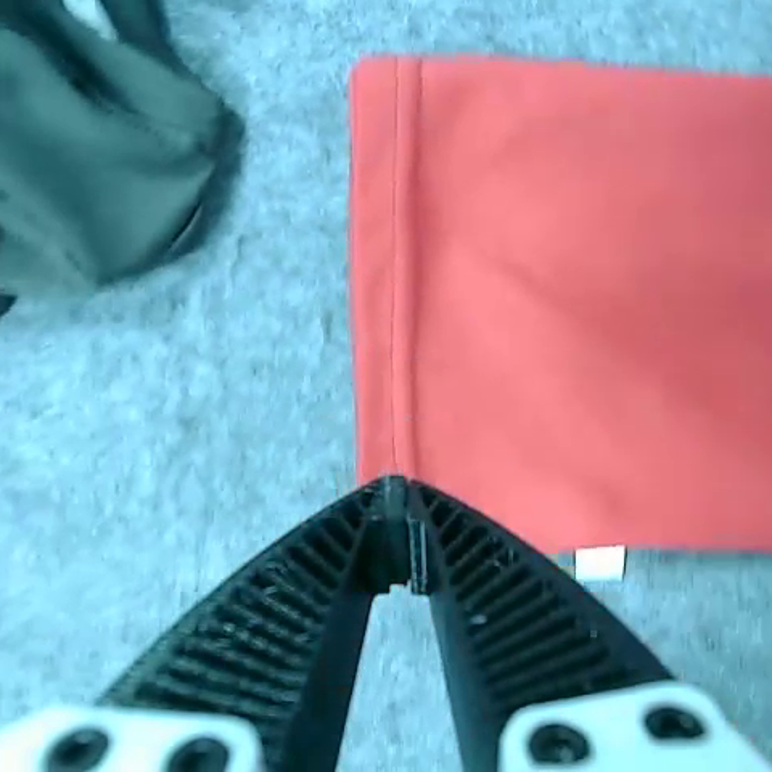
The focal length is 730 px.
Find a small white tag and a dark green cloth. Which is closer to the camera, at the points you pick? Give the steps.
Small white tag: at (595, 563), depth ~ 22.4 cm
Dark green cloth: at (81, 137), depth ~ 19.6 cm
Depths: 19.6 < 22.4
Closer to the camera: dark green cloth
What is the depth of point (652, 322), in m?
0.220
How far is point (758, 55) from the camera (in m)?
0.219
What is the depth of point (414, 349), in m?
0.223
